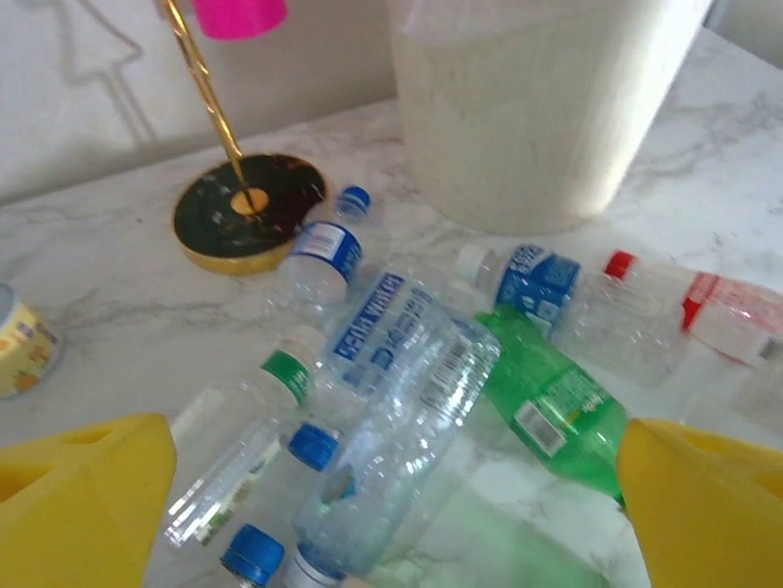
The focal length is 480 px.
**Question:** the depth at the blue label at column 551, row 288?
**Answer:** 0.334 meters

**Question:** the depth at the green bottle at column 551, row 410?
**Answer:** 0.284 meters

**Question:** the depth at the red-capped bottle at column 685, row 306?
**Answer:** 0.350 meters

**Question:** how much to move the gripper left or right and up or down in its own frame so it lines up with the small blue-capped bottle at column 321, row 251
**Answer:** 0.059 meters to the left / 0.084 meters down

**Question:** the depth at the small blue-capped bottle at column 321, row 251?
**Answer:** 0.373 meters

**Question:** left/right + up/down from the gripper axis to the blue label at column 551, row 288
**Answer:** 0.107 meters to the right / 0.090 meters down

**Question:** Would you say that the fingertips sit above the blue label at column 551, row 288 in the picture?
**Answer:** no

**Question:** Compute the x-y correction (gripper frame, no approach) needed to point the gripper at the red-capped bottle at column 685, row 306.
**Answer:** 0.213 meters to the right / 0.109 meters down

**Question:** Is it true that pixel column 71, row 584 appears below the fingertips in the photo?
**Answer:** yes

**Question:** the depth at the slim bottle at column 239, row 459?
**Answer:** 0.282 meters

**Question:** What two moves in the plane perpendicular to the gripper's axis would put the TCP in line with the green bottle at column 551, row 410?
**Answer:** 0.092 meters to the right / 0.129 meters down

